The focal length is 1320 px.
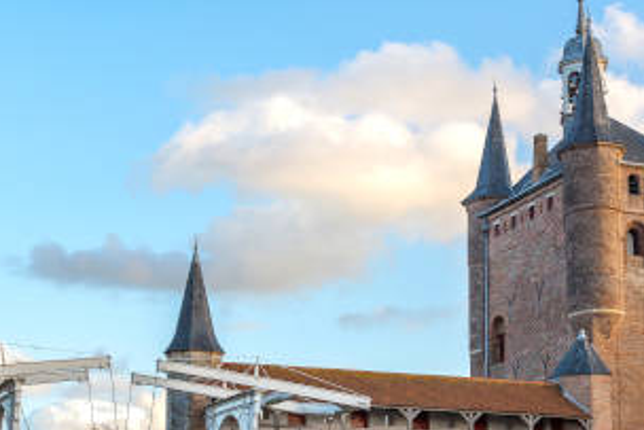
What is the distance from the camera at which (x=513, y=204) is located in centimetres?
5503

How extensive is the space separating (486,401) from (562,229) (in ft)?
29.5

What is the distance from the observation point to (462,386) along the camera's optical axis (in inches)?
1798

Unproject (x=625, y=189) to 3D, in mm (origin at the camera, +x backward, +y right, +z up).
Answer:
(-50325, 11398, 938)

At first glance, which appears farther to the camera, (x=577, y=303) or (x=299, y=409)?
(x=577, y=303)

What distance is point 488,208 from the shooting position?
5806cm

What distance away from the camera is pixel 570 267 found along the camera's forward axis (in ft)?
162

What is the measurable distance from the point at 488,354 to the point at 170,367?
2462 centimetres

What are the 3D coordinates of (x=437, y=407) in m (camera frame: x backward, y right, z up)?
(-43.31, 3.78, -6.31)

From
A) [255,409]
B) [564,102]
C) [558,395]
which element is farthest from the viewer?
[564,102]

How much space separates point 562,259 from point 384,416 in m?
11.0

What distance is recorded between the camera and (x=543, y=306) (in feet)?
170

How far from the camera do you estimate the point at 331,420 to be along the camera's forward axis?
42579mm

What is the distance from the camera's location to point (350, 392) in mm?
39213

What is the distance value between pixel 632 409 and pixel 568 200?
8031 mm

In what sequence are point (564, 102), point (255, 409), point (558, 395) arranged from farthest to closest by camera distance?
point (564, 102) → point (558, 395) → point (255, 409)

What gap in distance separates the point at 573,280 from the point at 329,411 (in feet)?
49.1

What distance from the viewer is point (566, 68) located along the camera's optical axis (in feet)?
192

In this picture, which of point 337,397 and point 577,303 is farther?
point 577,303

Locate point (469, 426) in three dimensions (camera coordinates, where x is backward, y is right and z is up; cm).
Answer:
(-4433, 493, -710)

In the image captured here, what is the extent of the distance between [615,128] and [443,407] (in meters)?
16.2

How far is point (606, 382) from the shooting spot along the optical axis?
47146mm
